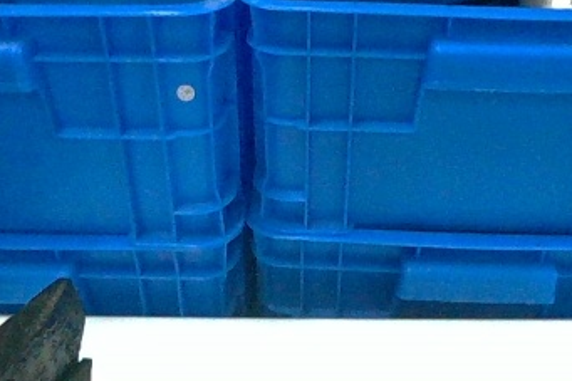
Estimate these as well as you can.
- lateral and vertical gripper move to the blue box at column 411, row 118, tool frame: 6 cm to the right, 12 cm down
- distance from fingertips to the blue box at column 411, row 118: 31 cm
